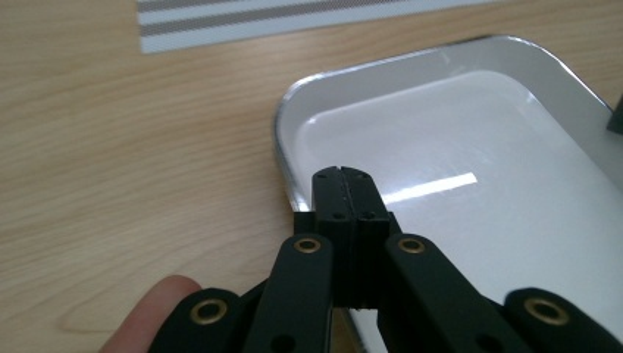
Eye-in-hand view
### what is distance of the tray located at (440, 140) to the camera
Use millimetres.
The tray located at (440, 140) sits about 167 millimetres away.

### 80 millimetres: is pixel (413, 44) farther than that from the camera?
yes

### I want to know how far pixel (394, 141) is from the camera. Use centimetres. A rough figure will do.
16 centimetres, roughly.

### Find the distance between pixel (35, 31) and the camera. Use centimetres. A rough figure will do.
18 centimetres from the camera.

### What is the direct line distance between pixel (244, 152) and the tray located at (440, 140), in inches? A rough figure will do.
~4 inches

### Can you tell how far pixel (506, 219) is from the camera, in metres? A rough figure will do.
I'd say 0.15 metres.

